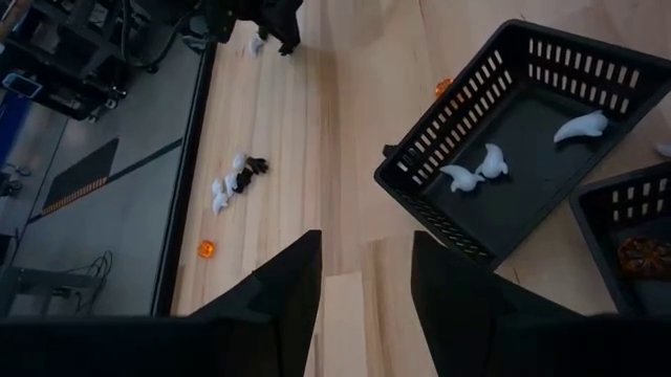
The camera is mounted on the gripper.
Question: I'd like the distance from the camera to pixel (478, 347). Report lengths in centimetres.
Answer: 6.5 cm

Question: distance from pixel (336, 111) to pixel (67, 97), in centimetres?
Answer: 434.1 cm

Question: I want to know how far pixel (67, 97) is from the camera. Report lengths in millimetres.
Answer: 3543 mm

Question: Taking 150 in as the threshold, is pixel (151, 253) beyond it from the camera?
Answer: no

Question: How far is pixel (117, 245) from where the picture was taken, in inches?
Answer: 96.8 in

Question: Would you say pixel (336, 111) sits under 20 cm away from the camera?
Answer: no

